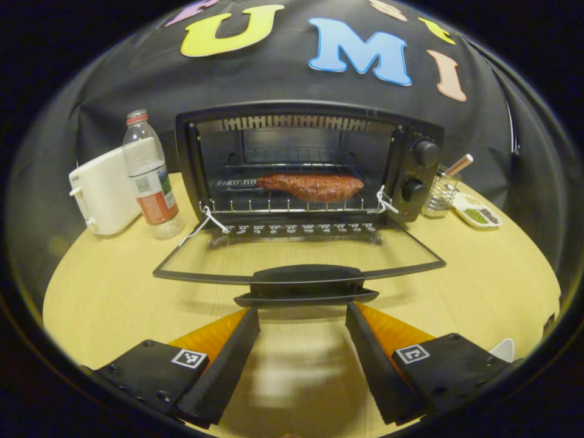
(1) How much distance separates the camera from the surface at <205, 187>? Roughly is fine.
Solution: 10 in
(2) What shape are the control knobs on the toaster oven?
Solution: The knobs are round.
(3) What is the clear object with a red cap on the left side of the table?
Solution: A plastic bottle.
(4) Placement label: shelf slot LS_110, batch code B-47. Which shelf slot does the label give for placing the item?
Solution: Shelf slot LS_110.
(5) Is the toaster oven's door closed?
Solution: No, the oven door is open.
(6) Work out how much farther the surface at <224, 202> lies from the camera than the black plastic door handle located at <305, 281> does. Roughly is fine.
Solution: 7 in
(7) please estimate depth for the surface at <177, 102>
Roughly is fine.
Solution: 16 in
